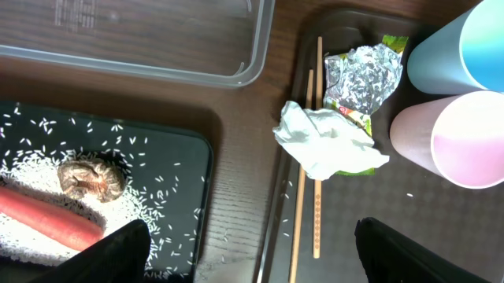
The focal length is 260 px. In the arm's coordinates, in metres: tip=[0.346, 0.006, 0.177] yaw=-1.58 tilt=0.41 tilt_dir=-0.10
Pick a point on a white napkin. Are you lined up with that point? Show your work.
White napkin: at (329, 145)
Going straight down, the gripper lands at: (246, 164)
Gap right in the image ≈ 0.080 m
Gap up in the image ≈ 0.024 m
Image right, in the arm's axes = (cos(yaw), sin(yaw)) = (cos(-1.58), sin(-1.58)) = (-0.009, -1.000)
Image up, in the arm's axes = (-sin(yaw), cos(yaw)) = (1.000, -0.009)
Move = gap right × image right + gap up × image up = 0.080 × (-0.009, -1.000) + 0.024 × (1.000, -0.009) = (0.023, -0.080) m
New position = tip + move = (0.346, 0.006) + (0.023, -0.080) = (0.369, -0.074) m
Length of the move = √(0.023² + (-0.080)²) = 0.083 m
Lined up (within 0.02 m)? 0.083 ≥ 0.02, so no
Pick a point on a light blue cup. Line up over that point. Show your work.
Light blue cup: at (455, 61)
Going straight down, the gripper lands at: (246, 164)
Gap right in the image ≈ 0.162 m
Gap up in the image ≈ 0.093 m
Image right, in the arm's axes = (cos(yaw), sin(yaw)) = (cos(-1.58), sin(-1.58)) = (-0.009, -1.000)
Image up, in the arm's axes = (-sin(yaw), cos(yaw)) = (1.000, -0.009)
Move = gap right × image right + gap up × image up = 0.162 × (-0.009, -1.000) + 0.093 × (1.000, -0.009) = (0.092, -0.163) m
New position = tip + move = (0.346, 0.006) + (0.092, -0.163) = (0.438, -0.157) m
Length of the move = √(0.092² + (-0.163)²) = 0.187 m
Already lined up (within 0.02 m)? 0.187 ≥ 0.02, so no
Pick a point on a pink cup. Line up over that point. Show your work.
Pink cup: at (446, 130)
Going straight down, the gripper lands at: (246, 164)
Gap right in the image ≈ 0.189 m
Gap up in the image ≈ 0.039 m
Image right, in the arm's axes = (cos(yaw), sin(yaw)) = (cos(-1.58), sin(-1.58)) = (-0.009, -1.000)
Image up, in the arm's axes = (-sin(yaw), cos(yaw)) = (1.000, -0.009)
Move = gap right × image right + gap up × image up = 0.189 × (-0.009, -1.000) + 0.039 × (1.000, -0.009) = (0.037, -0.189) m
New position = tip + move = (0.346, 0.006) + (0.037, -0.189) = (0.383, -0.183) m
Length of the move = √(0.037² + (-0.189)²) = 0.193 m
Already lined up (within 0.02 m)? 0.193 ≥ 0.02, so no
